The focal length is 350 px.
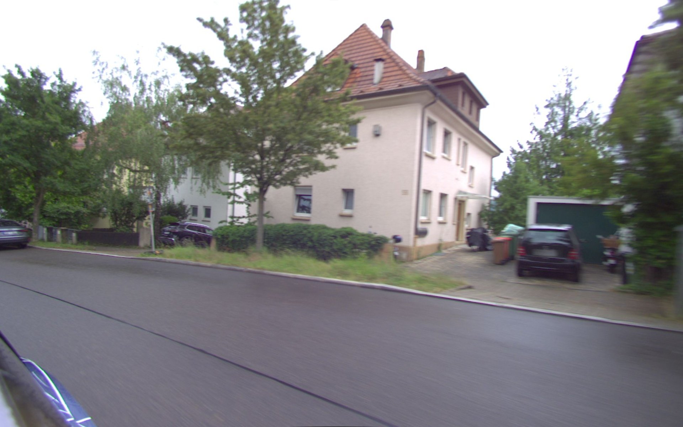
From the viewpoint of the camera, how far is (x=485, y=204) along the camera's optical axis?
23.2 metres

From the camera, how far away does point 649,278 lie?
835cm

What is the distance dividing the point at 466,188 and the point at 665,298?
12.4m

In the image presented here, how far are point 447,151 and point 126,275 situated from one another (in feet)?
47.4

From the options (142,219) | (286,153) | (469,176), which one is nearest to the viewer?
(286,153)

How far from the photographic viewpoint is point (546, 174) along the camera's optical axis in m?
29.4

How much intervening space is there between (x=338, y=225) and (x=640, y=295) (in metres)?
10.5

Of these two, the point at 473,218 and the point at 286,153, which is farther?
the point at 473,218

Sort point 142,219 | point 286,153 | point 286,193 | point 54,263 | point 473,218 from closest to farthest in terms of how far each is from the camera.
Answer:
1. point 286,153
2. point 54,263
3. point 286,193
4. point 473,218
5. point 142,219

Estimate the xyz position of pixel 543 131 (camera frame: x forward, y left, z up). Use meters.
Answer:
(28.41, -16.57, 6.25)

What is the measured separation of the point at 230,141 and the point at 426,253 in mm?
9244

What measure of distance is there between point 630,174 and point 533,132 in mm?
27354

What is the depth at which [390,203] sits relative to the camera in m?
14.5

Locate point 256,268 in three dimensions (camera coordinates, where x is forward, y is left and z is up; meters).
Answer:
(10.05, 2.26, -1.54)

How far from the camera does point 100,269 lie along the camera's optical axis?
35.1 feet

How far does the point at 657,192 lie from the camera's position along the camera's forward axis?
7.88 m

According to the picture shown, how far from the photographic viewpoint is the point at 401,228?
1427 centimetres

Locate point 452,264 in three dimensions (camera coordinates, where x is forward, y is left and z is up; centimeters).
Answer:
(1301, -426, -187)

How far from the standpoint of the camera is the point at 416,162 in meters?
14.0

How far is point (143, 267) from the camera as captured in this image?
1104cm

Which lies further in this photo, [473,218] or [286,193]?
[473,218]

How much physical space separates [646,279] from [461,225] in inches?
458

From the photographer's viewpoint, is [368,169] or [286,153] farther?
[368,169]
